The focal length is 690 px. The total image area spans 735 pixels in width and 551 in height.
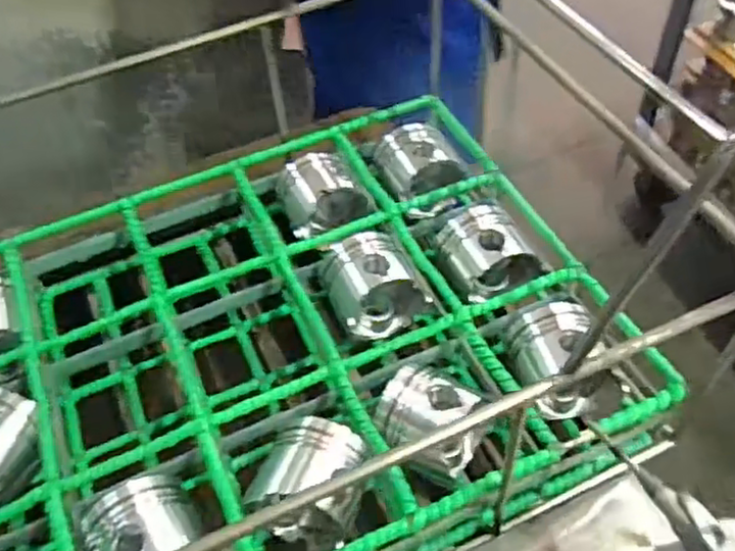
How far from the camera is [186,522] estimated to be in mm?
585

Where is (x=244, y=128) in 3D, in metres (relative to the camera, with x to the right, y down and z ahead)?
(-0.253, -0.304, 1.429)

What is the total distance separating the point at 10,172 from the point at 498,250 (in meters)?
1.06

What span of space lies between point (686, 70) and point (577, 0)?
124.1 centimetres

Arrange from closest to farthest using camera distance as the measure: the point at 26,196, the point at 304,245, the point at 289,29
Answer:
the point at 304,245, the point at 289,29, the point at 26,196

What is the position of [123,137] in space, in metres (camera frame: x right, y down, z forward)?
(-0.490, -0.277, 1.392)

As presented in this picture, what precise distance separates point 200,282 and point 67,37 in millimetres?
734

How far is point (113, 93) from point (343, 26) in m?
0.55

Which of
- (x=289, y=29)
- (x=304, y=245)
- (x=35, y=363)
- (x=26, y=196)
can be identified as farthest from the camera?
(x=26, y=196)

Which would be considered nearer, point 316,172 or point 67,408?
point 67,408

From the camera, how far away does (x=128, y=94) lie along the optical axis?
134.3 centimetres

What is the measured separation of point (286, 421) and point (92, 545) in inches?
7.69

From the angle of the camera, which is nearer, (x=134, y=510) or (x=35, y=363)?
(x=134, y=510)

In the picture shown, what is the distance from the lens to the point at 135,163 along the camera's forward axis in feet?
4.69

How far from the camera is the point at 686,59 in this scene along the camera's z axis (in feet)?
4.86

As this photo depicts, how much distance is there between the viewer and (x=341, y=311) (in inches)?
28.86

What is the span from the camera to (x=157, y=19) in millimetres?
1252

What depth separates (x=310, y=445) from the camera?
62.0 cm

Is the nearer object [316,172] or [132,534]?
[132,534]

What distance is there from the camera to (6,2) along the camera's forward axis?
44.31 inches

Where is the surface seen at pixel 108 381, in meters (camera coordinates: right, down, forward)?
(-0.286, 0.117, 0.767)

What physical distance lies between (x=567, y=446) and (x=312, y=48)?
718mm

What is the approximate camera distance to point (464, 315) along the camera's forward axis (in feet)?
2.16
